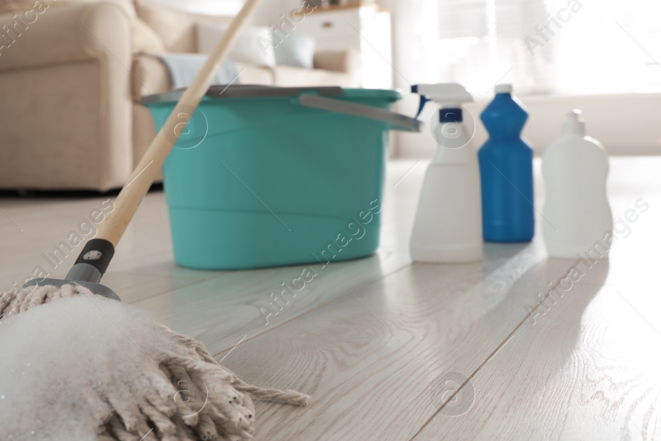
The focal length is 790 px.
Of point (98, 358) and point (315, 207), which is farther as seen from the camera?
point (315, 207)

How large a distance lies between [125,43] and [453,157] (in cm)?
161

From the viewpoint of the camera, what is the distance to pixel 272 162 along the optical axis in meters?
1.12

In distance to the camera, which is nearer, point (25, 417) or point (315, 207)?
point (25, 417)

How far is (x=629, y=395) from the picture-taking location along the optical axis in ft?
1.78

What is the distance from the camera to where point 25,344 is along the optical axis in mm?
458

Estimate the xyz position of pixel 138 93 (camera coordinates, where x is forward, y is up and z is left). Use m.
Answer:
(2.54, 0.40, 0.61)

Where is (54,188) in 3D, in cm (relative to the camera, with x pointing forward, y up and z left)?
(253, 10, 88)

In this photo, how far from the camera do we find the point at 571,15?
452 cm

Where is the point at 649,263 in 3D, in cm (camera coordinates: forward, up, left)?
(110, -6, -44)

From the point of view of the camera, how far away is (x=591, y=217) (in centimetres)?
114

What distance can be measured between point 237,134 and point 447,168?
0.98ft

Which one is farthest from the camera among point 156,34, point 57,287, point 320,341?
point 156,34

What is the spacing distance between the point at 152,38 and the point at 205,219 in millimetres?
1839

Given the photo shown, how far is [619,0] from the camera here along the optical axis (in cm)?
444

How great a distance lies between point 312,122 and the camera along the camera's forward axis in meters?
1.12

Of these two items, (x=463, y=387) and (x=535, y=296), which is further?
(x=535, y=296)

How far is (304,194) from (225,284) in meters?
0.19

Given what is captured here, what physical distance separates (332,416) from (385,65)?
4.40 m

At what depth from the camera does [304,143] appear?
112 cm

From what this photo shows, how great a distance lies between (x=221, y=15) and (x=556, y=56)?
6.35 feet

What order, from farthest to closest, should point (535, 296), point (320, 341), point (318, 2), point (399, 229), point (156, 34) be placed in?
point (318, 2), point (156, 34), point (399, 229), point (535, 296), point (320, 341)

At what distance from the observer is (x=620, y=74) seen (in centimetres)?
451
